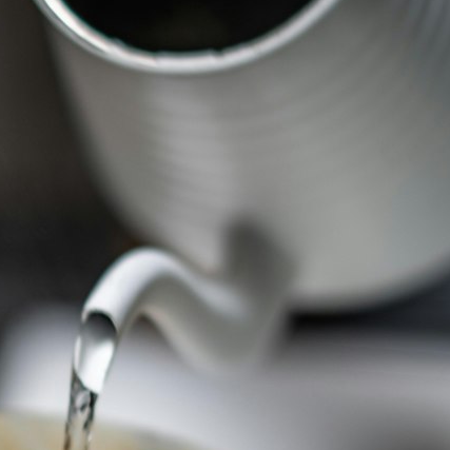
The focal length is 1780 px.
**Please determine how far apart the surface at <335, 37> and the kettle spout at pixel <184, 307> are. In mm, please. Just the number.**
76

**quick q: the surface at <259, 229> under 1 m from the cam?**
yes

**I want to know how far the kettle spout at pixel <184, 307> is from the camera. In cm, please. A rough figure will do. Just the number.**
45

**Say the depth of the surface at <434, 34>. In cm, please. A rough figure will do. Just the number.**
45

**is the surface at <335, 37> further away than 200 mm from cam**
yes

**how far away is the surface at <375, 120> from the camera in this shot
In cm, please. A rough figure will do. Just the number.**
45

